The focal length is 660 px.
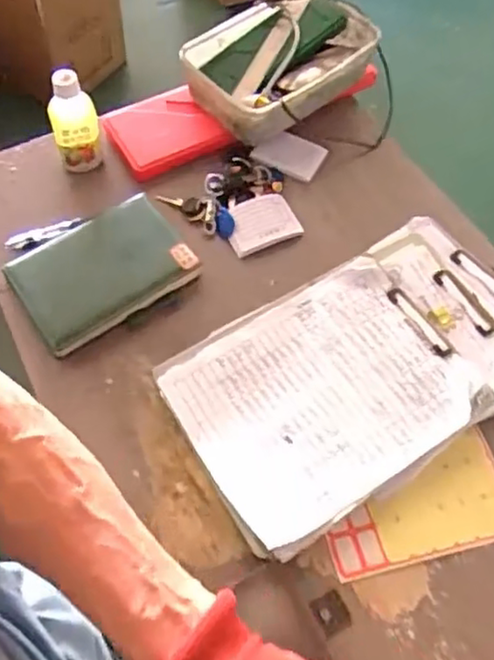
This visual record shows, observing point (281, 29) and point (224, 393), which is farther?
point (281, 29)

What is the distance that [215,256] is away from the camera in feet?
2.764

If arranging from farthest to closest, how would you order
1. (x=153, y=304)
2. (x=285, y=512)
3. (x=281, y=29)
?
(x=281, y=29) → (x=153, y=304) → (x=285, y=512)

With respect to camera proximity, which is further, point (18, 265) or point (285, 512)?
point (18, 265)

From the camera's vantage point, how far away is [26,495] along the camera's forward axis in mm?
367

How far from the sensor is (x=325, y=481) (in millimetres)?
688

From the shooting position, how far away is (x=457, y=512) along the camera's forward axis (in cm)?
70.8

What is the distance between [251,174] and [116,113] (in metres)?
0.220

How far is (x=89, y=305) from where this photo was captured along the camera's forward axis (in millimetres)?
754

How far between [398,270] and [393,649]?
0.384m

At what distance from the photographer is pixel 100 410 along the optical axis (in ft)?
2.437

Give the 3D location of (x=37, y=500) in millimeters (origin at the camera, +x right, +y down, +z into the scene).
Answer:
(-115, 91, 367)

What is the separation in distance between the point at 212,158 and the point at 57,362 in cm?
35.5

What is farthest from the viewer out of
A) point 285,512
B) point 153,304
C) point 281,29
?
point 281,29

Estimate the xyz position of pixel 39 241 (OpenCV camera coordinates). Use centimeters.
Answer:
(-26.8, -11.5, 82.2)

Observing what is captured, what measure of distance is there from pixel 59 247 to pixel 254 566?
42.0cm

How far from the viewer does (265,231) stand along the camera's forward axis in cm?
83.5

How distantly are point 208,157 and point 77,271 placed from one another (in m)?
0.264

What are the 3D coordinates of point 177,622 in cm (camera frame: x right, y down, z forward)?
(-3.7, 14.8, 36.0)

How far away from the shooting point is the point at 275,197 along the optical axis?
2.749 feet

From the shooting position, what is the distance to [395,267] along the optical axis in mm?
789

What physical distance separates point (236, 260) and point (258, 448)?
0.252 metres

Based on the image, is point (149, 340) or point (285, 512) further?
point (149, 340)
